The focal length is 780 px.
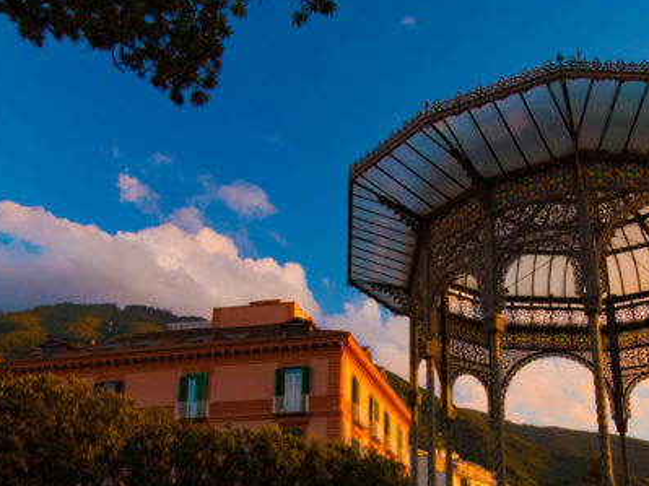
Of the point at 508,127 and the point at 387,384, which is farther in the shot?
the point at 387,384

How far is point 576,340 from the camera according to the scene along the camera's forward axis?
17847 millimetres

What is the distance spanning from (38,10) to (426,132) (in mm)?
6962

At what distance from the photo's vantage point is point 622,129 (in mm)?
12344

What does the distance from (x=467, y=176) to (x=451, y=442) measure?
5.03 metres

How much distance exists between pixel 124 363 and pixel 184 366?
3033 mm

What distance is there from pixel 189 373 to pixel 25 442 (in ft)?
45.3

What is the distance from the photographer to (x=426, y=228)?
50.7 ft

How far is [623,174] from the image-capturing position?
1275 cm

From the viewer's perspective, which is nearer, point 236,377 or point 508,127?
point 508,127

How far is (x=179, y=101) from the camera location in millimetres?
7503

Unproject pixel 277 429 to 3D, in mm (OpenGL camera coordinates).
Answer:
(-1595, -6765, -27726)

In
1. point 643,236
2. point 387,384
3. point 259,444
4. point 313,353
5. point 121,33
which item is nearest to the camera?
point 121,33

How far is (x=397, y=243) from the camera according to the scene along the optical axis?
53.8 ft

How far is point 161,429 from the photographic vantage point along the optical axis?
88.7 ft

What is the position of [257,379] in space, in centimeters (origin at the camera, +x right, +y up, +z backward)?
(-289, -629, -3541)

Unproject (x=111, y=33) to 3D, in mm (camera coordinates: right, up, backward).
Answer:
(-1812, 1796, -7248)

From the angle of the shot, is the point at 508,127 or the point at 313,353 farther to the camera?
the point at 313,353

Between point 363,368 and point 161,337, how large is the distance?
11230 mm

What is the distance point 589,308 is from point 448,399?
5.30 meters

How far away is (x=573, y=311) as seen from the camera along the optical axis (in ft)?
59.3

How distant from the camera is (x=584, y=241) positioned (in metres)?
12.2

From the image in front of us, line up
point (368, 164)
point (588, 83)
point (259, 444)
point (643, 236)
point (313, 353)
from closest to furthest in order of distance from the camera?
point (588, 83), point (368, 164), point (643, 236), point (259, 444), point (313, 353)
